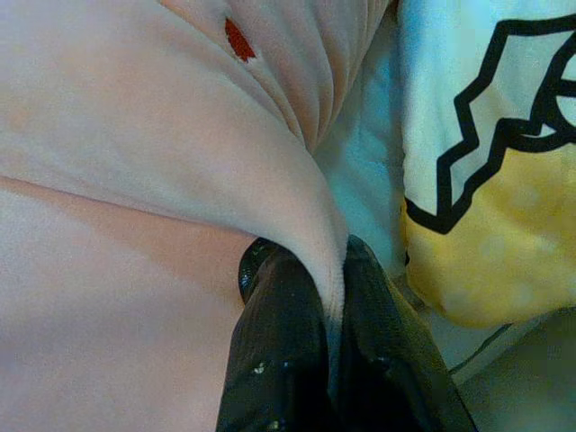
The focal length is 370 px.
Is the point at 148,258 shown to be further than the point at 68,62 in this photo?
Yes

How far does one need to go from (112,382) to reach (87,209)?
4.7 cm

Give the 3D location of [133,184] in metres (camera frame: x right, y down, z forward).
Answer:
(-0.036, -0.007, 0.085)

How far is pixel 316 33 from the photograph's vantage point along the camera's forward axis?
9.9cm

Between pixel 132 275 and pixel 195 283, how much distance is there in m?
0.017

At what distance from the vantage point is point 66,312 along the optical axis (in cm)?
9.6

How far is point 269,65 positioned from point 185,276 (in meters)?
0.060

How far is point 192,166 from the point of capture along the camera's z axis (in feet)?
0.250

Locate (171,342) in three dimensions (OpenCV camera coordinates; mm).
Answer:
(-33, 36, 102)

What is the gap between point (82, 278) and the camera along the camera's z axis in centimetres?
9.7

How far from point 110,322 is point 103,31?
72mm

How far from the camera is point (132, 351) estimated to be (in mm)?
100

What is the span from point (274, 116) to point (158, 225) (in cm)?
4.3

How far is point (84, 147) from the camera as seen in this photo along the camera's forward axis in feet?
0.264

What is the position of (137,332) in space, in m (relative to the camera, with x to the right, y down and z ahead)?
(-0.041, 0.032, 0.100)

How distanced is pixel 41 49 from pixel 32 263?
0.176ft

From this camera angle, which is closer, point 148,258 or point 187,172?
point 187,172

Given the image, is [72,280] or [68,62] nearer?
[68,62]

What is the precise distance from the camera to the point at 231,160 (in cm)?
7.4

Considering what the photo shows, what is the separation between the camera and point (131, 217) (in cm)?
9.8

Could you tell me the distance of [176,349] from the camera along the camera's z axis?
102mm
